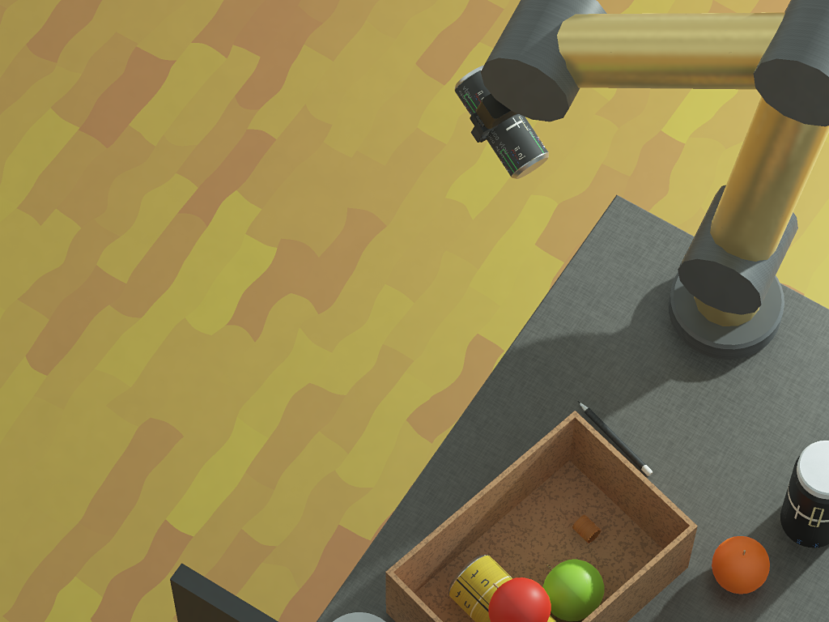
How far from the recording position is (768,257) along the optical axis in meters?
3.255

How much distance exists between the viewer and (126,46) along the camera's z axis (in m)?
4.467

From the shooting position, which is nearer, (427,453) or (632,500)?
(632,500)

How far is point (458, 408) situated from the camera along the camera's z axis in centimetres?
416.1

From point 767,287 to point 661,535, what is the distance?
0.317m

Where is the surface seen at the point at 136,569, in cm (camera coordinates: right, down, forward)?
(-40.4, 37.6, 403.4)

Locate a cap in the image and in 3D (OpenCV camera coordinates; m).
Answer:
(586, 529), at (0.203, 0.257, 3.269)

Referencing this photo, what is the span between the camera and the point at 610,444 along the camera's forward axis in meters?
3.216

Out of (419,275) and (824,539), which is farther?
(419,275)

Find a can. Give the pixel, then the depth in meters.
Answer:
(508, 134), 3.279 meters

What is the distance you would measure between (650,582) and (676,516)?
83mm

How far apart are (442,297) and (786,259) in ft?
1.760

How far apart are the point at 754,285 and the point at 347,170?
124.2cm

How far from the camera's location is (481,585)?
125.49 inches

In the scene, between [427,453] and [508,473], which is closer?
[508,473]

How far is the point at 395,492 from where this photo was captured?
13.433 feet

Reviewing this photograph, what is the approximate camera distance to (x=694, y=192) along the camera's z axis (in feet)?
14.248

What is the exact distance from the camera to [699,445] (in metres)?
3.350

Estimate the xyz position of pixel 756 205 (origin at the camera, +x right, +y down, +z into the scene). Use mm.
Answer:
(385, -119, 3125)
